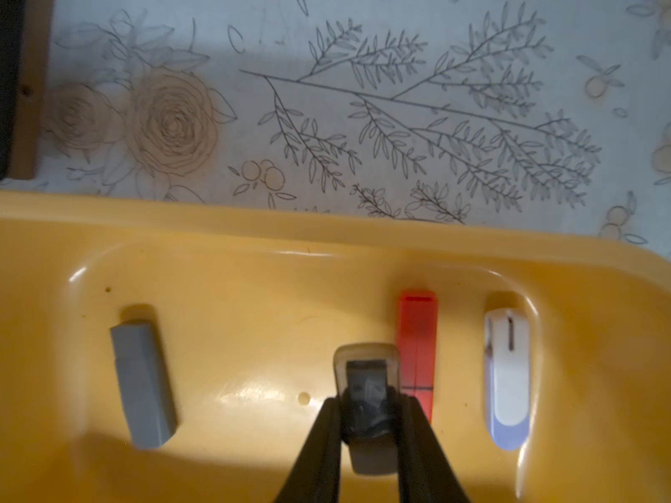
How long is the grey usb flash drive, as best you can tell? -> 62 mm
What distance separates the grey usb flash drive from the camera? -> 127 mm
